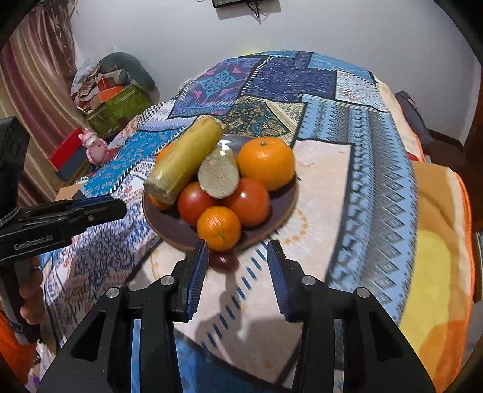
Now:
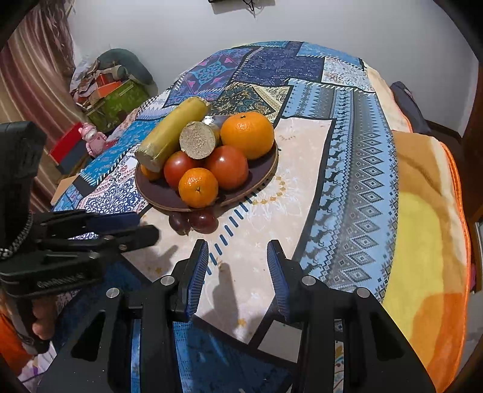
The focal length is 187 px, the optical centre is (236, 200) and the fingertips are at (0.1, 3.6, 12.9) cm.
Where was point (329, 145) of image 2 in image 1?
[351, 177]
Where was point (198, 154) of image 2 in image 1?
[219, 192]
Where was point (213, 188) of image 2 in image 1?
[237, 230]
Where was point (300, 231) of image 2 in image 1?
[323, 272]
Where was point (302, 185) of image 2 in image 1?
[325, 223]
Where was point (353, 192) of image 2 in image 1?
[376, 232]
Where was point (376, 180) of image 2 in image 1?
[398, 219]
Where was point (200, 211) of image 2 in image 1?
[221, 253]
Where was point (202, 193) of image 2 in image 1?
[225, 238]
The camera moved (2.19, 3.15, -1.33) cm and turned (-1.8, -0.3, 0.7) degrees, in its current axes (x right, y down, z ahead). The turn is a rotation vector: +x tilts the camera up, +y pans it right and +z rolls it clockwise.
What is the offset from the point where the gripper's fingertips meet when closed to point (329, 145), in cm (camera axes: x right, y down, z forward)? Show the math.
In image 1: (351, 177)
Lens distortion: too large to triangulate
Estimated depth ≈ 19.3 cm
Right of the camera ≈ 11.0 cm
Down from the camera ≈ -6.5 cm
Offset = (right, down, depth) - fingertips = (11.0, -6.5, 19.3) - (0.1, 3.6, 12.9) = (10.9, -10.1, 6.4) cm
If I closed now, would that point be between the fingertips? no
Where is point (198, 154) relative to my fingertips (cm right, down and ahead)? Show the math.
In image 1: (219, 192)
Lens distortion: small
Corrected for the turn = (219, 192) rotated by (1.8, 0.3, -0.7) degrees = (220, 186)
Parallax in y = 186 - 154 = 32 px
Pixels from centre = 186 - 200 = -14 px
Depth = (focal length * move down - pixels from centre * move ahead) / parallax = (187 * 3.15 - (-14) * (-1.33)) / 32 = (589.05 - 18.62) / 32 = 570.43 / 32 = 17.8 cm
Right of the camera ≈ -3.7 cm
Down from the camera ≈ -4.6 cm
Offset = (right, down, depth) - fingertips = (-3.7, -4.6, 17.8) - (0.1, 3.6, 12.9) = (-3.8, -8.2, 4.9) cm
If I closed now, would that point be between the fingertips? no
